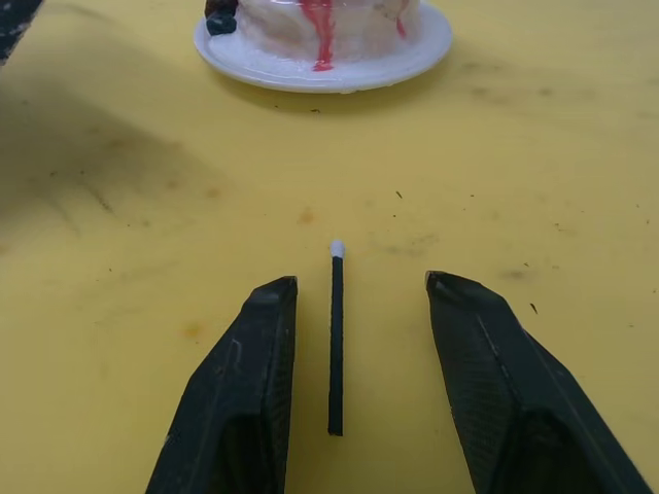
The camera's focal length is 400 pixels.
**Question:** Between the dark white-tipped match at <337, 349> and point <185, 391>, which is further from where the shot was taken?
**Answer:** the dark white-tipped match at <337, 349>

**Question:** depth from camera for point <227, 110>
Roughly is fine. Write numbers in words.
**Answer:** one hundred sixty-seven millimetres

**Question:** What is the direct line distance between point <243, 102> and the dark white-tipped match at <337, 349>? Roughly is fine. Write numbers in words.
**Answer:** one hundred twenty millimetres

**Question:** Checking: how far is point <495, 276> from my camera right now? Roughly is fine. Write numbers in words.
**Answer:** one hundred eleven millimetres

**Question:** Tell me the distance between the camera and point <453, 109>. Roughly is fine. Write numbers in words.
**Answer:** one hundred sixty-nine millimetres

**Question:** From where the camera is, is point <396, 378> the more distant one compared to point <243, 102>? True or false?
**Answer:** false

